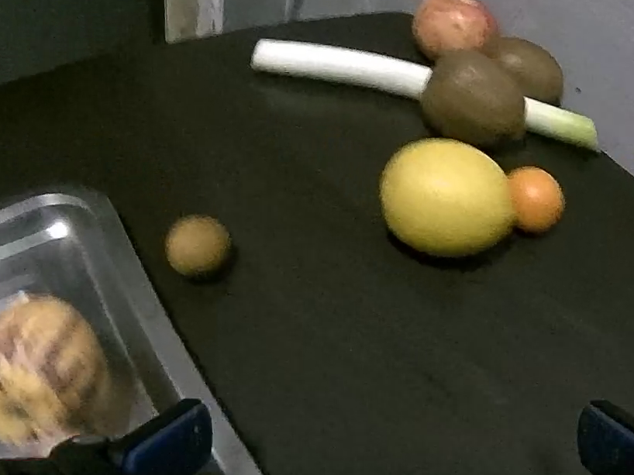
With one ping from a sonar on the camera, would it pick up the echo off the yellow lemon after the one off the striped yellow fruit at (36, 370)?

yes

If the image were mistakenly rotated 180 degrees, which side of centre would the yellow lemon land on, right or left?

left

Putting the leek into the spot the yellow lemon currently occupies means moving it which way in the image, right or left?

right

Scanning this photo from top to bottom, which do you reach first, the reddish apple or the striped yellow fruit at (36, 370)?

the reddish apple

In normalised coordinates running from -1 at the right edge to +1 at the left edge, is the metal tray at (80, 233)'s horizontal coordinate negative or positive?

positive

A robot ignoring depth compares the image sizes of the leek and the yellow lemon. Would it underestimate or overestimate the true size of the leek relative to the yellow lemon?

underestimate

